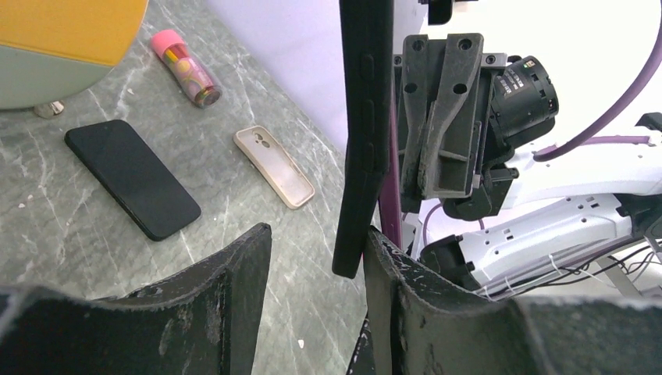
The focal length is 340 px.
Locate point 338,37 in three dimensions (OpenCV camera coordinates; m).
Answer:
(0.017, -0.318, 0.704)

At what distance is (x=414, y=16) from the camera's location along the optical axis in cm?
24.1

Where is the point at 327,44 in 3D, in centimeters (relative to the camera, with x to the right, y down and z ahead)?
(-0.6, -31.0, 71.8)

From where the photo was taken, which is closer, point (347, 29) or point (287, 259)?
point (347, 29)

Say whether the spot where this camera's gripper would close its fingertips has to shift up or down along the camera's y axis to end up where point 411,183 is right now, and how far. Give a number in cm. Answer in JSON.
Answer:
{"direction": "up", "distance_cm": 2.0}

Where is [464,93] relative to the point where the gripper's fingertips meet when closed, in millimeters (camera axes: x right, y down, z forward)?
(82, -72, 41)

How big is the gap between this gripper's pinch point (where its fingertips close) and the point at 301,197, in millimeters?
411

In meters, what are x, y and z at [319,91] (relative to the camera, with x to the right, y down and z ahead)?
(-0.024, -0.223, 0.765)

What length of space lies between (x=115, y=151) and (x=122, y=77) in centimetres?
13.7

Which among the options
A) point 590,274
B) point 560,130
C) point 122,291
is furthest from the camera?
point 590,274

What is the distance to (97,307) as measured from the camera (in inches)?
1.63

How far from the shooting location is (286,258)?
1.506ft

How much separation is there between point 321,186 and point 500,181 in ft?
1.147

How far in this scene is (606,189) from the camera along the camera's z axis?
0.356 meters

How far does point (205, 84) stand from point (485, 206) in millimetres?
402

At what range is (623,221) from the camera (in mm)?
390

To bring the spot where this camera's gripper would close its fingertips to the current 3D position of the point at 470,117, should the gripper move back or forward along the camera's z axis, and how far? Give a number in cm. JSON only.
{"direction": "forward", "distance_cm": 5.7}

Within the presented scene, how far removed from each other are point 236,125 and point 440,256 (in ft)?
1.248

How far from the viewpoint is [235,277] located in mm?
93

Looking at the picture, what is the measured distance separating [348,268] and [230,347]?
65 mm

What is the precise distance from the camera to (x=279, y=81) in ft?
2.584

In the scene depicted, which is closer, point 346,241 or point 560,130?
point 346,241

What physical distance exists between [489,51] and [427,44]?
49.8 cm

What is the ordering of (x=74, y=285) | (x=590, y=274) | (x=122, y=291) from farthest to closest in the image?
1. (x=590, y=274)
2. (x=122, y=291)
3. (x=74, y=285)

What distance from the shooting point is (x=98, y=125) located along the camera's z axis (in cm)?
36.6

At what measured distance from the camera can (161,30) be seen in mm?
506

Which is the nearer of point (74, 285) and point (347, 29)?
point (347, 29)
